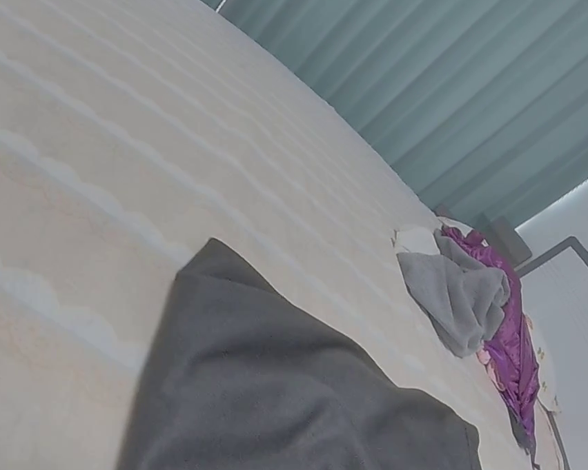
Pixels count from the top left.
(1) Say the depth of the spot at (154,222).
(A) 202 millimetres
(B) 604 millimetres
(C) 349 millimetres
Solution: (A)
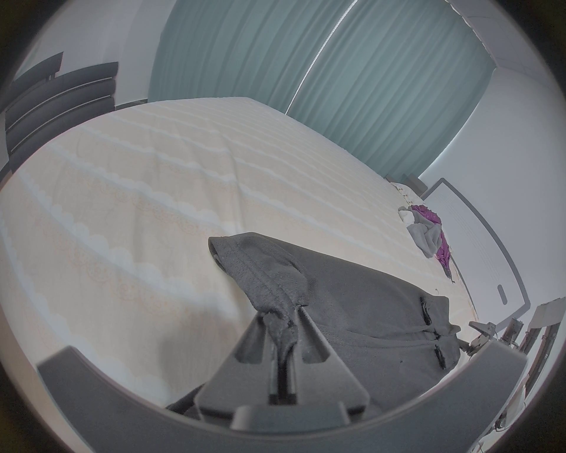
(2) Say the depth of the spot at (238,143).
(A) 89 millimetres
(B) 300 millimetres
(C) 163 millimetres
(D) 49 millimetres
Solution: (B)
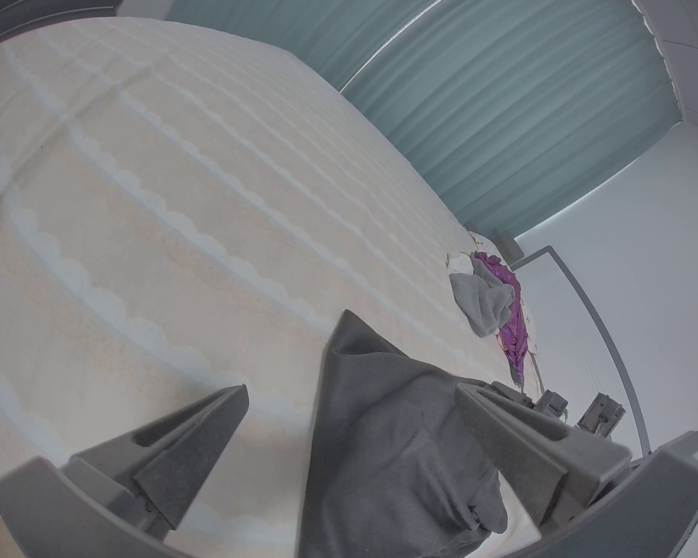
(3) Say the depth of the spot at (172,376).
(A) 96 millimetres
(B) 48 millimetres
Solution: (A)
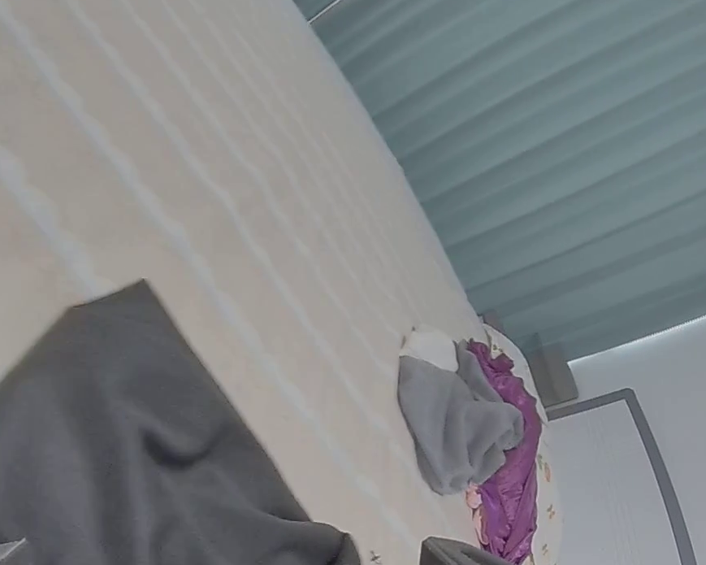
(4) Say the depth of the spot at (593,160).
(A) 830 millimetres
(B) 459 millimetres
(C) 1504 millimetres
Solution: (C)
